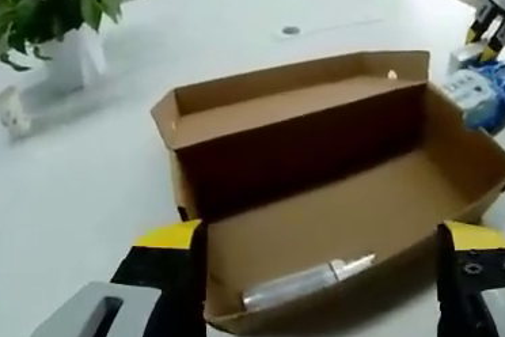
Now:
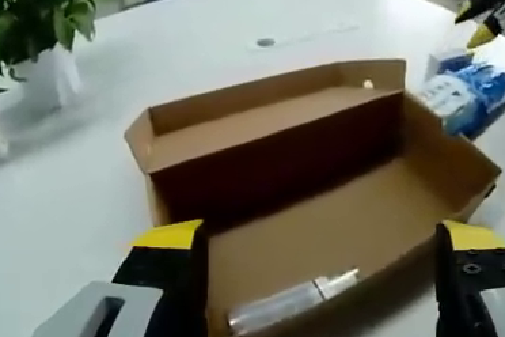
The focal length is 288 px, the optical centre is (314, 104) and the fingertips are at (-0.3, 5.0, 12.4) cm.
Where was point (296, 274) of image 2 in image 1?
[313, 256]
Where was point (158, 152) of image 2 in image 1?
[182, 131]
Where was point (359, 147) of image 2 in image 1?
[380, 135]
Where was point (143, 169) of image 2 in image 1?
[168, 144]
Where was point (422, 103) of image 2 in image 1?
[445, 96]
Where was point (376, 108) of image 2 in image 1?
[399, 97]
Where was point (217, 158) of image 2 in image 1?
[242, 138]
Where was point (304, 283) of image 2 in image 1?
[320, 265]
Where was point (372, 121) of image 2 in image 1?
[395, 110]
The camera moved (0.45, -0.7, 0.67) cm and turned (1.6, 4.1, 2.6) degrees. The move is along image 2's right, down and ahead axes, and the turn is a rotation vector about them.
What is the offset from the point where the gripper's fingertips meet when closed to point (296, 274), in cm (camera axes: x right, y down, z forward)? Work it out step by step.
Match in image 1: (313, 256)
Lens distortion: too large to triangulate
Depth by eye ≈ 23.3 cm
Right of the camera ≈ -1.7 cm
Down from the camera ≈ 15.8 cm
From the fingertips = (right, down, depth) − fingertips = (-1.7, 15.8, 23.3) − (-0.3, 5.0, 12.4) = (-1.4, 10.8, 10.9) cm
Between the fingers? no
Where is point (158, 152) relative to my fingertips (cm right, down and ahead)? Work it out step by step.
Match in image 1: (182, 131)
Lens distortion: too large to triangulate
Depth by eye ≈ 26.4 cm
Right of the camera ≈ -16.2 cm
Down from the camera ≈ 5.0 cm
From the fingertips = (right, down, depth) − fingertips = (-16.2, 5.0, 26.4) − (-0.3, 5.0, 12.4) = (-15.9, 0.0, 14.0) cm
Between the fingers? no
